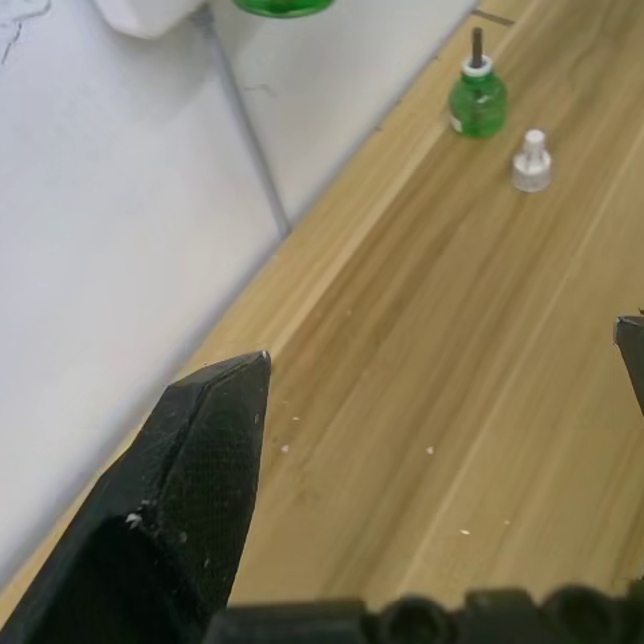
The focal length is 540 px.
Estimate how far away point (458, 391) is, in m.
0.29
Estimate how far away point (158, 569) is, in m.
0.06
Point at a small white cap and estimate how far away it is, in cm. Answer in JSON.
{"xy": [531, 161], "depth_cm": 35.1}
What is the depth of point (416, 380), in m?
0.30
